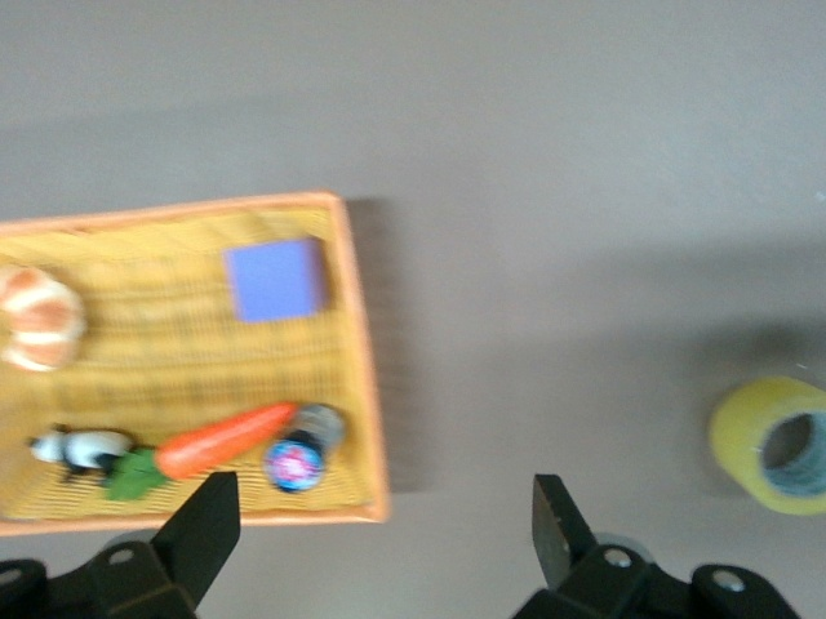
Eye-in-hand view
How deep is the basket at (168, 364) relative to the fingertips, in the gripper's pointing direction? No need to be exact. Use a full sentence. Ignoring sideways offset, the basket is ahead of the fingertips along the gripper's axis by 323 millimeters.
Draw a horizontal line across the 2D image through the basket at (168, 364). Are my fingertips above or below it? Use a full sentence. The fingertips appear below the basket at (168, 364) in the 2D image.
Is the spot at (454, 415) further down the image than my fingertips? No.
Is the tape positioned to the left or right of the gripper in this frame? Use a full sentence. Relative to the gripper, the tape is on the right.
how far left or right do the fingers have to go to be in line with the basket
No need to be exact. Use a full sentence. The side offset from the fingertips to the basket works out to 234 millimeters left.
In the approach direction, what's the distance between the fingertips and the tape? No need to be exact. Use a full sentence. Depth-wise, along the approach, the tape lies in front of the fingers by 256 millimeters.
